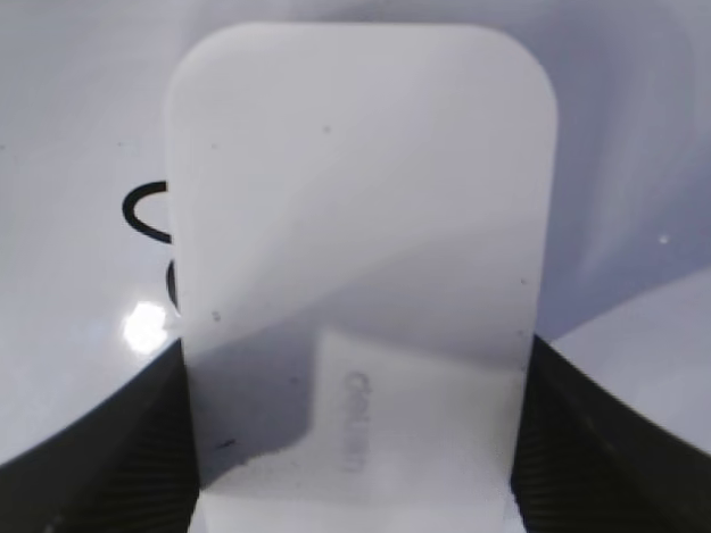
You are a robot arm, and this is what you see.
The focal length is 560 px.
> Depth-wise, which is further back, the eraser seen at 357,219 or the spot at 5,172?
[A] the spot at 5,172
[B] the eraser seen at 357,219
A
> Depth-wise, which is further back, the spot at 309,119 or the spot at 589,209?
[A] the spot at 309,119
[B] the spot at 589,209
B
